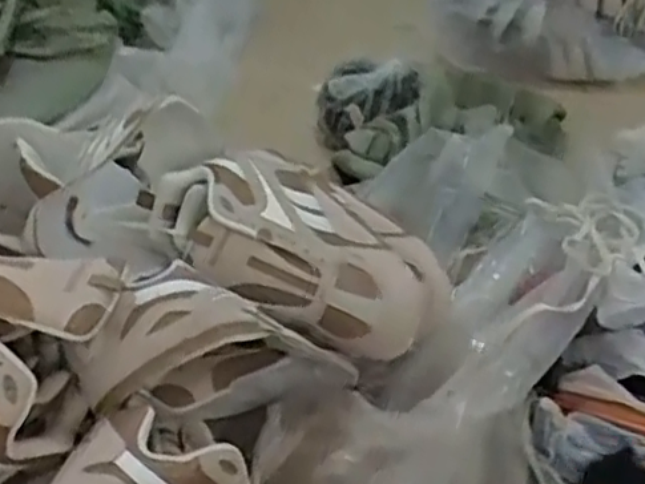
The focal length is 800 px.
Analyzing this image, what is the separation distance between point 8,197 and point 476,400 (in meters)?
0.504

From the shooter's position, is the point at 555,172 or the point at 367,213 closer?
the point at 367,213

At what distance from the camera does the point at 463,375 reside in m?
0.677

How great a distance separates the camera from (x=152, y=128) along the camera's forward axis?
0.802 m

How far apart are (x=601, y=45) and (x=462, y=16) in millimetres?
265

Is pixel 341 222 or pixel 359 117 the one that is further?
pixel 359 117

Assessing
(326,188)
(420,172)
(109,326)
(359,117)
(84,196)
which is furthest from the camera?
(359,117)

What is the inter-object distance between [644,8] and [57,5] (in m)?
1.053

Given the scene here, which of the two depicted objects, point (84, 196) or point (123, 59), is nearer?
point (84, 196)

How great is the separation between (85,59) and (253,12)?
0.443m

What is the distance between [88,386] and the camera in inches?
25.15

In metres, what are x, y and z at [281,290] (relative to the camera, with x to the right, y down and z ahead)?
(-0.037, 0.043, 0.716)

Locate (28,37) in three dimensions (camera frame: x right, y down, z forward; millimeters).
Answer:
(-487, -339, 1345)

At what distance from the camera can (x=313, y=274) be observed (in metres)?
0.719

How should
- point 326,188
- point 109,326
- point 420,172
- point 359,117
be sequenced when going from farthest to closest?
point 359,117 > point 420,172 > point 326,188 > point 109,326

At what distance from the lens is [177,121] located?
785 mm

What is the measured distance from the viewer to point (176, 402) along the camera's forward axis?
0.633 meters

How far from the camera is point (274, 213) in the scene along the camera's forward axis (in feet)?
2.357

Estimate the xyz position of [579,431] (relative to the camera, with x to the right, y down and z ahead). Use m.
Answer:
(0.244, 0.180, 0.755)

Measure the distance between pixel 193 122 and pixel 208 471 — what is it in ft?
1.161

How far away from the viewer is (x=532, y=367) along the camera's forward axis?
0.735m

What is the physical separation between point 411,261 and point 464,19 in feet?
2.948

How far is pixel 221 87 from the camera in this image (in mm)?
1396
